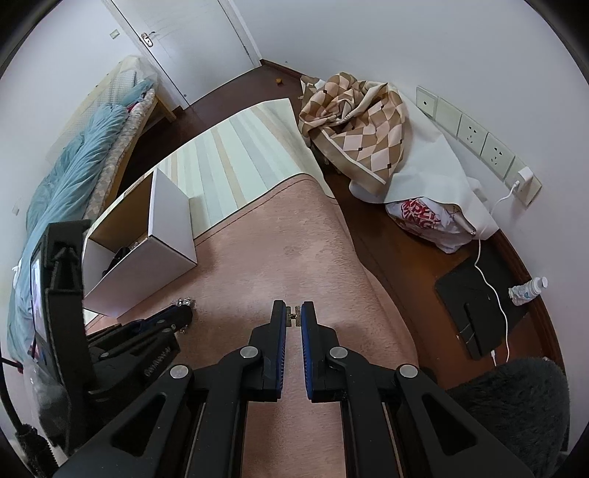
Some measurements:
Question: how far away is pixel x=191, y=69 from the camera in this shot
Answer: 148.7 cm

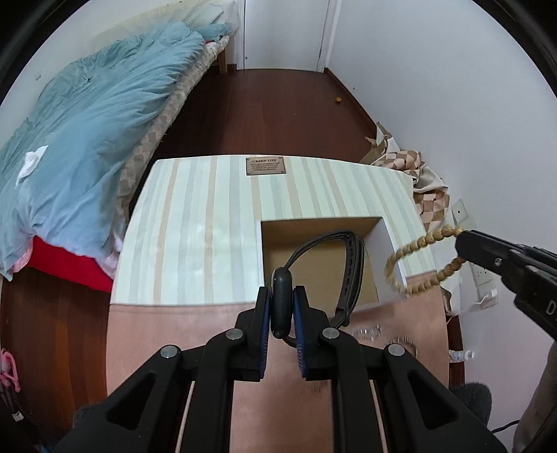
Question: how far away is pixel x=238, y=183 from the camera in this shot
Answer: 36.9 cm

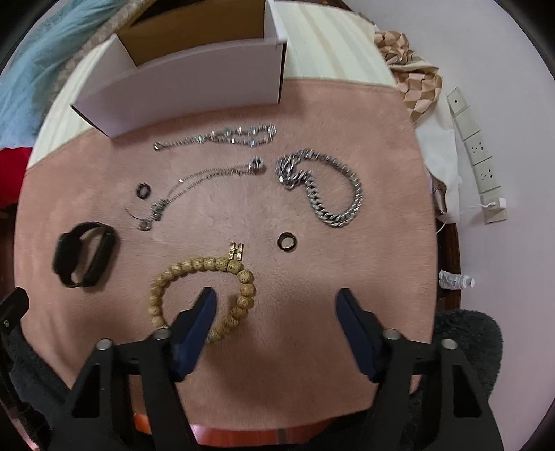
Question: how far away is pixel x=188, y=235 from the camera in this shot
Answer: 14.7 cm

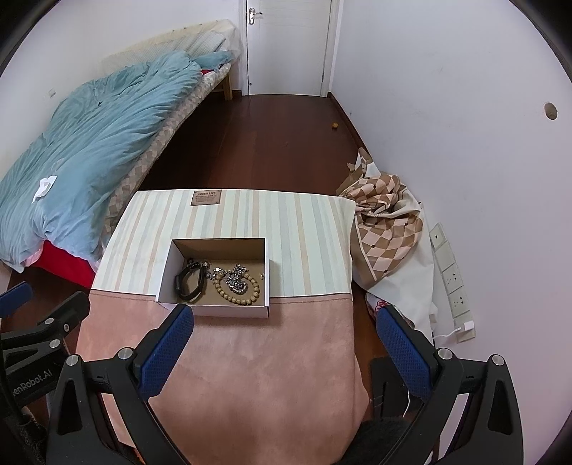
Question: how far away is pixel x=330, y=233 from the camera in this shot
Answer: 45.8 cm

